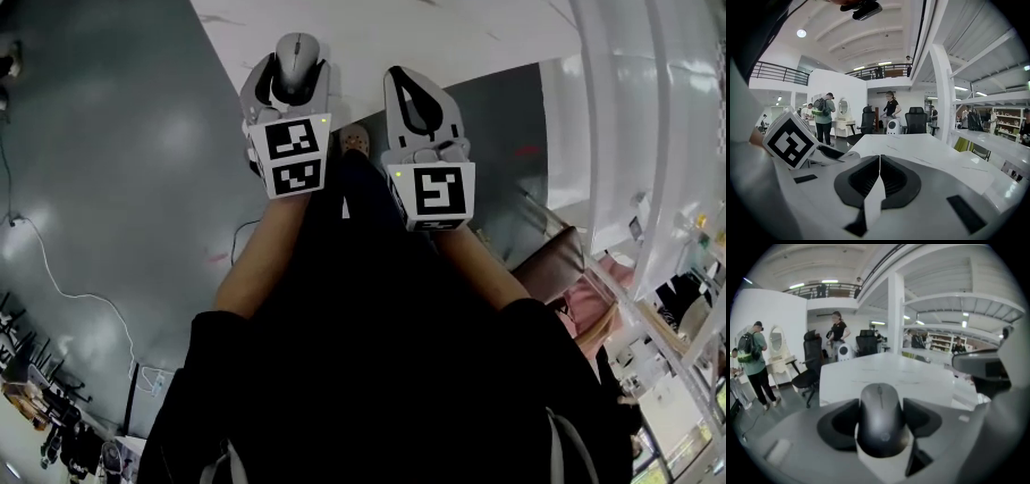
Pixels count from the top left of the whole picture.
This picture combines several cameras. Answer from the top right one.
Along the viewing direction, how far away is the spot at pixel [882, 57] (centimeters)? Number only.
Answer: 485
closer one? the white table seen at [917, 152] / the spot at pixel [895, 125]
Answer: white table seen at [917, 152]
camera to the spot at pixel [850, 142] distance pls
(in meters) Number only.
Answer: 1.28
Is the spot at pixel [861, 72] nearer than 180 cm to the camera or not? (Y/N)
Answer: N
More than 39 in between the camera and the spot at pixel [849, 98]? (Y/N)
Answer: Y
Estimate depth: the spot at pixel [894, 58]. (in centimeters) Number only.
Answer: 497
